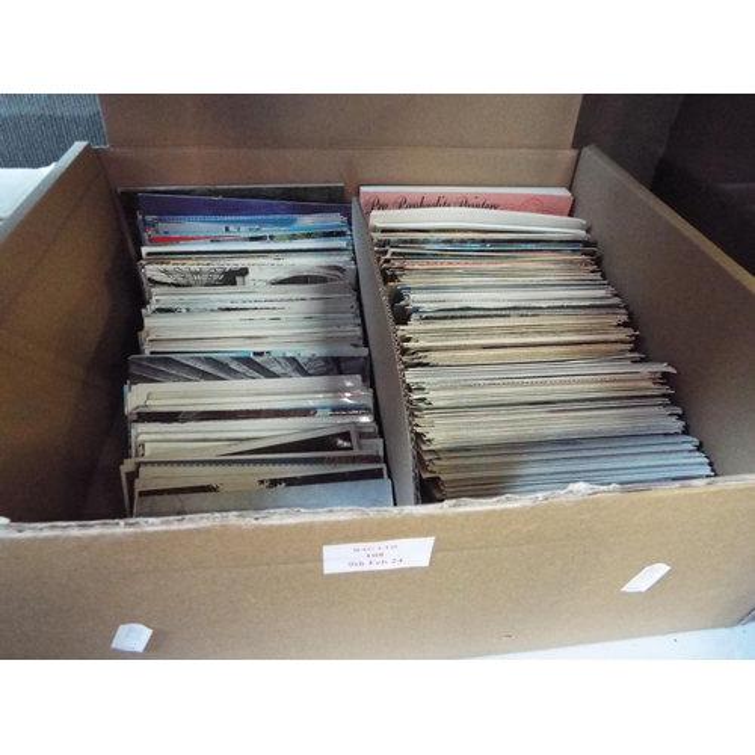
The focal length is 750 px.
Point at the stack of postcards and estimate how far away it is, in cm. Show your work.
Position in the image: (521, 358)
Edge pixels: (388, 210), (636, 482)
Size in the image = sqrt((636 - 388)^2 + (482 - 210)^2) = 368 px
Physical size: about 23.1 cm
Depth = focal length * physical size / size in the image = 750 * 23.1 / 368 = 47.1 cm
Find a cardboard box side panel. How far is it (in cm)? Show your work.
Position in the image: (340, 121)
Edge pixels: (104, 121), (576, 121)
Size in the image = 576 - 104 = 472 px
Physical size: about 33.0 cm
Depth = focal length * physical size / size in the image = 750 * 33.0 / 472 = 52.4 cm
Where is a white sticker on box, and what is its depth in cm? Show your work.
Position in the image: (378, 554)
Edge pixels: (323, 560), (431, 550)
Size in the image = sqrt((431 - 323)^2 + (560 - 550)^2) = 108 px
Physical size: about 5.0 cm
Depth = focal length * physical size / size in the image = 750 * 5.0 / 108 = 34.7 cm
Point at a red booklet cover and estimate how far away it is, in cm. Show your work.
Position in the image: (467, 198)
Edge pixels: (360, 197), (573, 200)
Size in the image = sqrt((573 - 360)^2 + (200 - 197)^2) = 213 px
Physical size: about 16.1 cm
Depth = focal length * physical size / size in the image = 750 * 16.1 / 213 = 56.7 cm
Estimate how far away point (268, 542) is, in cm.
33.3
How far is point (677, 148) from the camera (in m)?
0.629
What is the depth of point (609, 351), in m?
0.489
